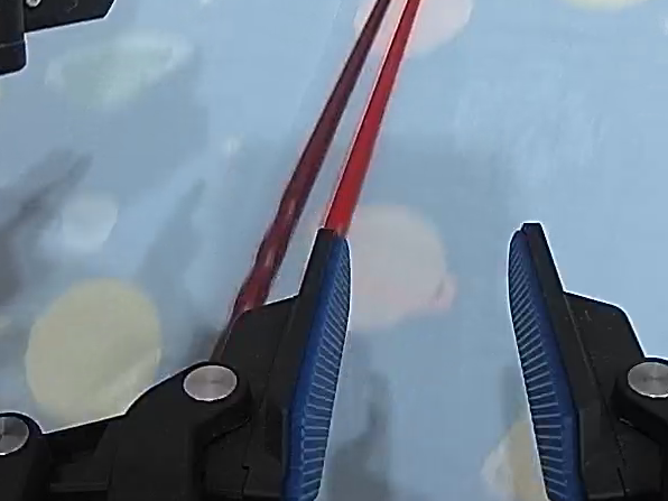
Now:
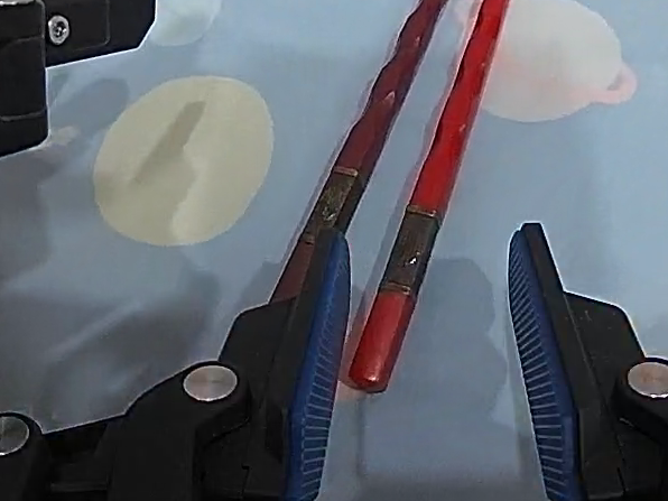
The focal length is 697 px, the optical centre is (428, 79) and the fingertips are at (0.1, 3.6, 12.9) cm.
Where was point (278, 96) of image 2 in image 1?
[164, 305]
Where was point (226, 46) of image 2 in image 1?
[123, 253]
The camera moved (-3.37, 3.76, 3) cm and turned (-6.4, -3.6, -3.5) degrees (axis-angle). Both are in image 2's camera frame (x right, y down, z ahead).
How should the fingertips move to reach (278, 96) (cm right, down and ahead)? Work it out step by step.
Same point in image 1: (164, 305)
Lens distortion: too large to triangulate
Depth by eye ≈ 17.9 cm
Right of the camera = (x − centre x) × depth ÷ focal length = (278 − 428) × 17.9 ÷ 697 = -3.9 cm
Down from the camera = (y − centre y) × depth ÷ focal length = (96 − 79) × 17.9 ÷ 697 = 0.4 cm
From the fingertips = (right, down, depth) − fingertips = (-3.9, 0.4, 17.9) − (0.1, 3.6, 12.9) = (-4.0, -3.2, 5.0) cm
Between the fingers? no
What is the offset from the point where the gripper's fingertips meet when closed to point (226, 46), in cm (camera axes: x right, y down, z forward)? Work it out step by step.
Same point in image 1: (123, 253)
Lens distortion: too large to triangulate
Depth by eye ≈ 19.3 cm
Right of the camera ≈ -5.8 cm
Down from the camera ≈ -1.0 cm
From the fingertips = (right, down, depth) − fingertips = (-5.8, -1.0, 19.3) − (0.1, 3.6, 12.9) = (-5.9, -4.6, 6.4) cm
Between the fingers? no
